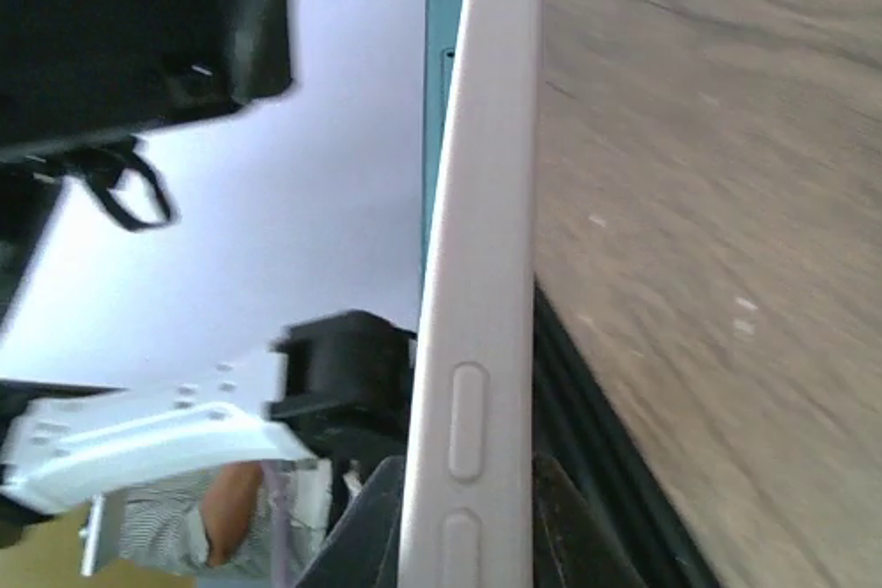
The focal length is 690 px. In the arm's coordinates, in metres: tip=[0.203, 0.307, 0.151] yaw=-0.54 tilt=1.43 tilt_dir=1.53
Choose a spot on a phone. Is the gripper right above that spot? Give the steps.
Phone: pixel (471, 266)
Going straight down, the gripper lands: right of the image
Offset right in the image ≈ 0.032 m, ignoring height (the point only appears left of the landing spot because of the viewpoint)
Offset up in the image ≈ 0.016 m
Image right, in the arm's axes = (cos(yaw), sin(yaw)) = (cos(-0.54), sin(-0.54)) = (0.858, -0.514)
Image up, in the arm's axes = (-sin(yaw), cos(yaw)) = (0.514, 0.858)
Move = offset right × image right + offset up × image up = 0.032 × (0.858, -0.514) + 0.016 × (0.514, 0.858) = (0.036, -0.003) m
New position = tip + move = (0.203, 0.307) + (0.036, -0.003) = (0.239, 0.304) m
Length of the move = √(0.036² + (-0.003)²) = 0.036 m
Lined up (within 0.02 m)? 0.036 ≥ 0.02, so no
